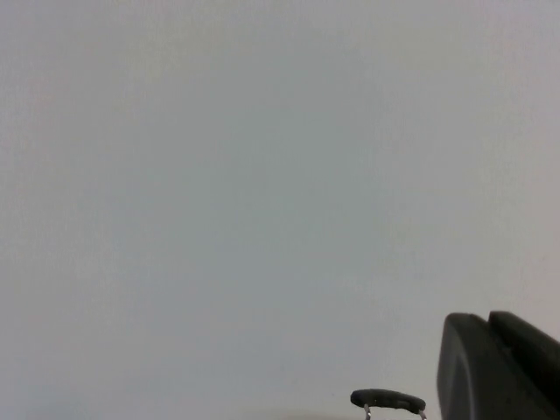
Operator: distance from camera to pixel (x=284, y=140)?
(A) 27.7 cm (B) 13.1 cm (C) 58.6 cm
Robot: (C) 58.6 cm
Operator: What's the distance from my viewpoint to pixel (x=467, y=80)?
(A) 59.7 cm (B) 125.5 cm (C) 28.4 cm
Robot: (A) 59.7 cm
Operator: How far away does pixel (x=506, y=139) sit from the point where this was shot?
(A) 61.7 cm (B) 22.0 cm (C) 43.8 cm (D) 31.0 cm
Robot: (A) 61.7 cm
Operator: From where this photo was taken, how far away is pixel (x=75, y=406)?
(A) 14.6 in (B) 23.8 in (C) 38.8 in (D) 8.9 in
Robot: (B) 23.8 in
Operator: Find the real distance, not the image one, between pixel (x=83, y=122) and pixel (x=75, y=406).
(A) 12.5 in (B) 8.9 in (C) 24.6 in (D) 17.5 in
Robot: (A) 12.5 in
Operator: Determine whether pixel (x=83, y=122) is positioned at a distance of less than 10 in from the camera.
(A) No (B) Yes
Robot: (A) No
